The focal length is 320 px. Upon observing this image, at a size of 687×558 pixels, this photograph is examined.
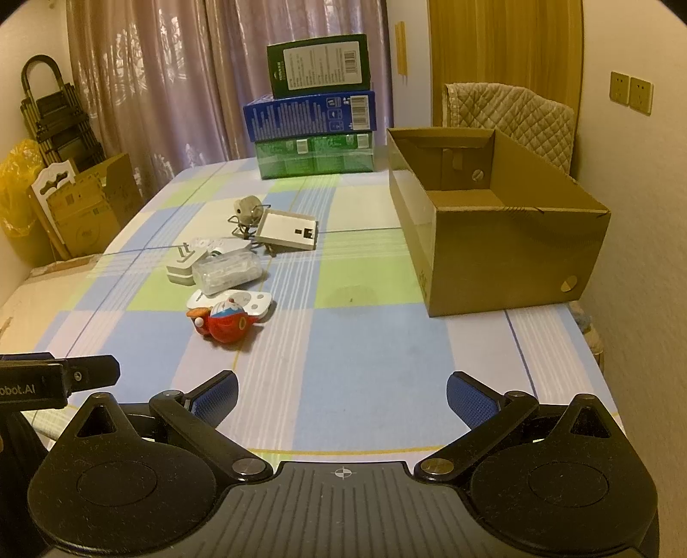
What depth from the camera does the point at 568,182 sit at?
31.5 cm

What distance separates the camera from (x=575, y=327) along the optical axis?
0.984 feet

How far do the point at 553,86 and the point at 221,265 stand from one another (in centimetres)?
99.4

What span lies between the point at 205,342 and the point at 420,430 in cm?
25.0

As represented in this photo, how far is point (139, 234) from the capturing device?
0.587 m

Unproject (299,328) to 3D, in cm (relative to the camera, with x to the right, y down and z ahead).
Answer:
(-4.7, 3.4, 35.1)

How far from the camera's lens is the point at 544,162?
0.362m

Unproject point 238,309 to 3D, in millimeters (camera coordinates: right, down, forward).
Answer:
(-109, 13, 328)

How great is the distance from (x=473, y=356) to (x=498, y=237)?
0.385 feet

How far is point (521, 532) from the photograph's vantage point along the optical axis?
0.116ft

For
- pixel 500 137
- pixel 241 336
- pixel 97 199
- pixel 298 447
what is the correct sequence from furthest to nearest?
pixel 97 199
pixel 500 137
pixel 241 336
pixel 298 447

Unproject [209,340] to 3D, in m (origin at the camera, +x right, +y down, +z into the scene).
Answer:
(-0.153, 0.049, 0.346)

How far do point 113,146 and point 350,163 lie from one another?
1803 mm

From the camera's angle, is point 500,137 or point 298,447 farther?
point 500,137

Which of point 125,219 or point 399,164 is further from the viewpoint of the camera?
point 125,219

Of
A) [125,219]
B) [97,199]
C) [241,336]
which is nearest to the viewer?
[241,336]

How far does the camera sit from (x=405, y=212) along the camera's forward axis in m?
0.426

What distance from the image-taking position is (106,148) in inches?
58.46

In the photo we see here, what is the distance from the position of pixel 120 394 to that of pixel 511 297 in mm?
456

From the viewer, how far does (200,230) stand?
1.832 ft

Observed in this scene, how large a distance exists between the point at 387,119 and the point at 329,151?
3.401 ft

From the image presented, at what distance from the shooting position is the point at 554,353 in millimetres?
281

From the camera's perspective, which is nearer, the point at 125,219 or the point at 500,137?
the point at 500,137
